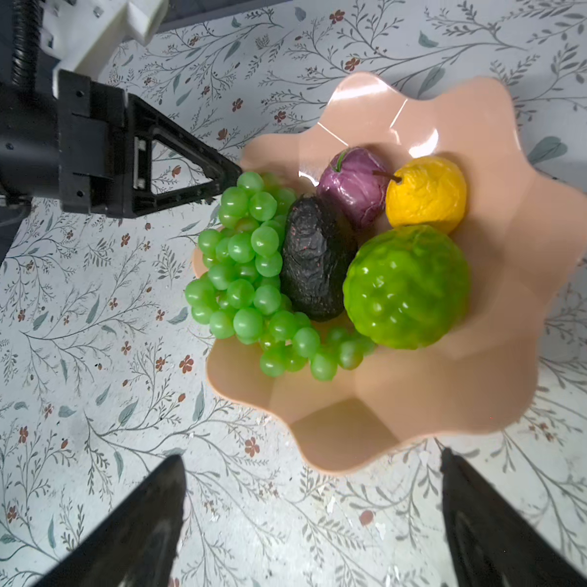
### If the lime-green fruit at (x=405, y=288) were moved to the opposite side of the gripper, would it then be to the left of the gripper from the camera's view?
yes

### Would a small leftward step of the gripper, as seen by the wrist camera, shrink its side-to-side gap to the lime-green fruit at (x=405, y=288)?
no

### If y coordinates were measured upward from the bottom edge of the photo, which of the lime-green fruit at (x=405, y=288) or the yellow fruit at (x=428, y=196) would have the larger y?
the yellow fruit

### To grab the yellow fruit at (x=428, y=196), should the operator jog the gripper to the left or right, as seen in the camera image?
right

